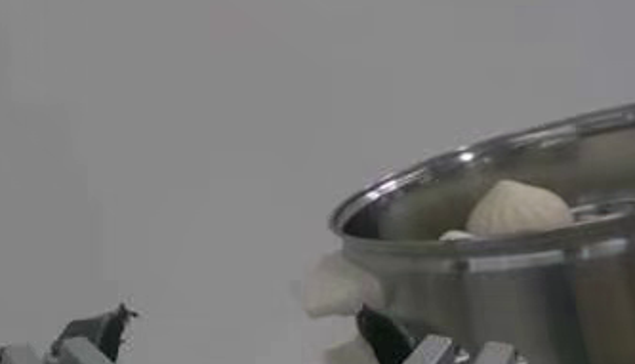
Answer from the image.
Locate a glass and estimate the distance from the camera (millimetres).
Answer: I can't spot any glass.
What's the depth to the surface at (105, 117)?
Answer: approx. 631mm
What distance is the bun near (521, 208) from the camera at?
Answer: approx. 470mm
I want to know how far the surface at (25, 16) is from the camera.
Answer: approx. 595mm
